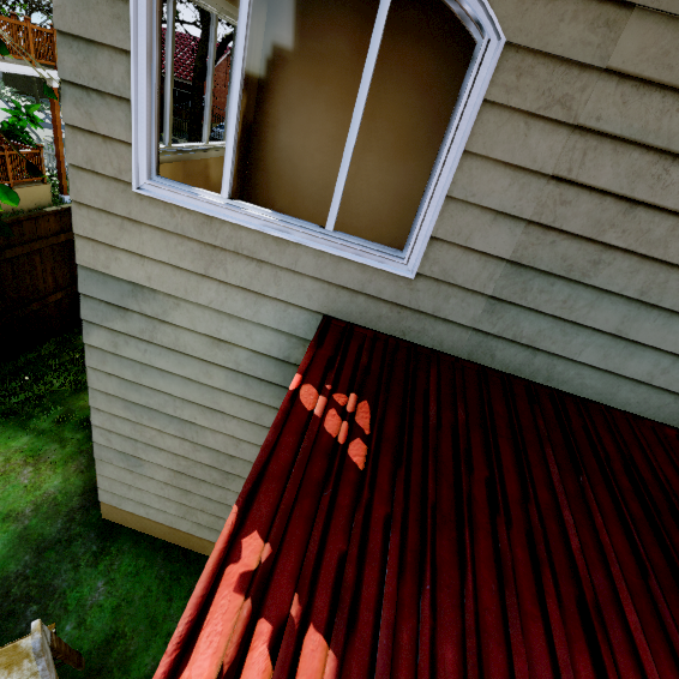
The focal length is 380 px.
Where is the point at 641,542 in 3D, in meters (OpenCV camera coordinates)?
(1.49, 1.00, 1.94)

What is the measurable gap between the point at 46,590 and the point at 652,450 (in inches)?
219

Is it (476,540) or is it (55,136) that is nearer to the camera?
(476,540)

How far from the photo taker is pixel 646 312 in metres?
2.39

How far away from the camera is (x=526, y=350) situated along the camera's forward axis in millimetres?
2653

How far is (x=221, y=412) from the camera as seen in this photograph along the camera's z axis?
346 cm

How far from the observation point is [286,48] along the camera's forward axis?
4.59 meters

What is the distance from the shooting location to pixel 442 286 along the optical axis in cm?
255

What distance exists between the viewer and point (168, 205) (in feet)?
8.59

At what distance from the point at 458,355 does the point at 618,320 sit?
982 millimetres

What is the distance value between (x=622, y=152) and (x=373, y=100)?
136 inches

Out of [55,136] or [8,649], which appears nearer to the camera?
[8,649]

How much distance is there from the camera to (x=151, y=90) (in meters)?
2.32

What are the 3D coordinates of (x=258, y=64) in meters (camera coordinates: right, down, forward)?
(-1.00, -3.39, 4.67)

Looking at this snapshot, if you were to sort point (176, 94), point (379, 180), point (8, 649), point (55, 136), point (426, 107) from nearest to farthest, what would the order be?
1. point (8, 649)
2. point (426, 107)
3. point (379, 180)
4. point (55, 136)
5. point (176, 94)

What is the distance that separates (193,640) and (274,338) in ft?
6.50

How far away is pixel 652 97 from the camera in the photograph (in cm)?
191

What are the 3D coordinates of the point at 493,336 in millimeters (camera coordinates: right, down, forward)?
(1054, -22, 2648)

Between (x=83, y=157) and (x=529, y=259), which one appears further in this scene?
(x=83, y=157)

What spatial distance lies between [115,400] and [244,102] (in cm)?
373

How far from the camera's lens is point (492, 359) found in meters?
2.72

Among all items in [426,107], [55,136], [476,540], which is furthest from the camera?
[55,136]

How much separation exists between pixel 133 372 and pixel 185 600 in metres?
2.68
